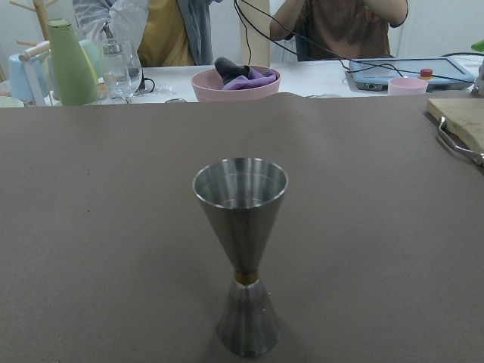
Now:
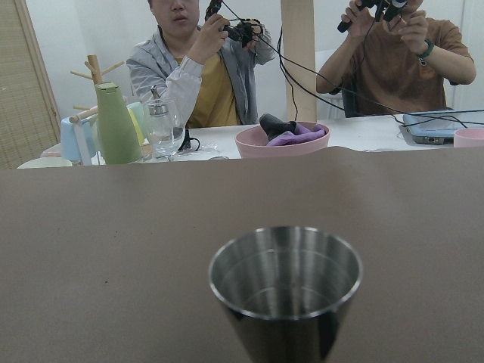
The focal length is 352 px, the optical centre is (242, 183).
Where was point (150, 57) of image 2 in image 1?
out of view
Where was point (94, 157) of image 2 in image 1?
[47, 97]
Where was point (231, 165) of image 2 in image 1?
[189, 109]
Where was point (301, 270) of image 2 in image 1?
[251, 187]
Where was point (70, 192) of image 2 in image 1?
[33, 133]
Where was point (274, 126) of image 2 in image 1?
[228, 70]
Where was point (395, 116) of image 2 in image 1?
[342, 61]
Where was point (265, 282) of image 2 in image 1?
[229, 195]
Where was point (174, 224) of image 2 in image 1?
[141, 162]
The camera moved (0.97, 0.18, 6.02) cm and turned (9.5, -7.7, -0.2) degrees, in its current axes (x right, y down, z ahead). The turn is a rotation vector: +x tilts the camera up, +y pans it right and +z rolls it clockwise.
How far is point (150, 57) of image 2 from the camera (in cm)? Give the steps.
Same point in image 1: out of view, so can't triangulate
Estimated depth ≈ 127.2 cm
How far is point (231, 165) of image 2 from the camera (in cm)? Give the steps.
Same point in image 1: (189, 109)
Lens distortion: small
With the camera's turn undone = (189, 109) rotated by (-9.5, 7.7, 0.2) degrees = (238, 169)
Disparity in x = 238 - 231 = 7 px, too small to triangulate
Estimated depth ≈ 55.0 cm
